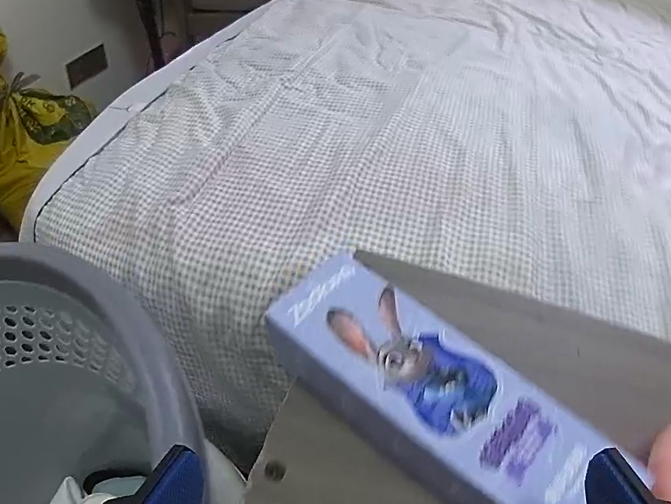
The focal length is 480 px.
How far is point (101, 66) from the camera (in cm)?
117.2
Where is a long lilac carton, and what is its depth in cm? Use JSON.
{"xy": [435, 405], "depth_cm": 15.9}
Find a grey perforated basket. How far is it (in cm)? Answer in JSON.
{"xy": [11, 373], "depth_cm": 23.7}
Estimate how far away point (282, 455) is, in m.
0.18
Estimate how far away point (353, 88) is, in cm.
52.1
